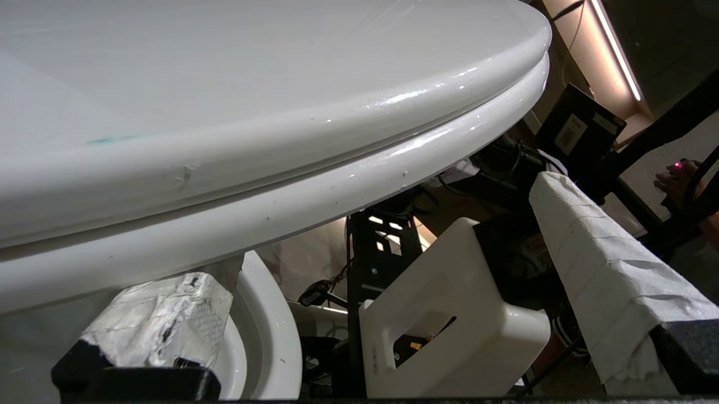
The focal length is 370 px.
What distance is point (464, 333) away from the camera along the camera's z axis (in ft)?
1.115

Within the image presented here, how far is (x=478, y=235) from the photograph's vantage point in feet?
1.202

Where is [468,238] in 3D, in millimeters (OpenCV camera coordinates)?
(110, 33, 375)

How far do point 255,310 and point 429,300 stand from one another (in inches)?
7.81

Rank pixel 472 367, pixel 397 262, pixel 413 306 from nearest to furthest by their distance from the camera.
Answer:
pixel 472 367, pixel 413 306, pixel 397 262

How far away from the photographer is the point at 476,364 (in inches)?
12.95

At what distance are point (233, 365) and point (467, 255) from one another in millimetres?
254

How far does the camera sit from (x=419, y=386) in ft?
1.217

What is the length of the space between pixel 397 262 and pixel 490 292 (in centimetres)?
30.5

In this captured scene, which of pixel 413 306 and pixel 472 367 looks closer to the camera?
pixel 472 367

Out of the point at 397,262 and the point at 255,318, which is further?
the point at 397,262

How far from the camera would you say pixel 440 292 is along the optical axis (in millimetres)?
399

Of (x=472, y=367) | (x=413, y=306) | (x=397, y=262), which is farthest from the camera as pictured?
(x=397, y=262)

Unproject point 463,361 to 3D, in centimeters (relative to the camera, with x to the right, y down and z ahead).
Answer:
(9.4, 14.2, 33.1)

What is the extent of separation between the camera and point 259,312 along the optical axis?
40.3cm

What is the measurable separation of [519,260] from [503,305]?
0.047 metres

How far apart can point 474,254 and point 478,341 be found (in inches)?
3.27

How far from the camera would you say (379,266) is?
0.608m

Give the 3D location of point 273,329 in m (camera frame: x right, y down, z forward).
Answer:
(-0.098, 0.136, 0.401)

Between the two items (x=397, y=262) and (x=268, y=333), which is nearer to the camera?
(x=268, y=333)

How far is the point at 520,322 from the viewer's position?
0.310 meters

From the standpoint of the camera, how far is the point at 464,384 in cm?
34.5

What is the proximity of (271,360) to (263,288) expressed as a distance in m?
0.082
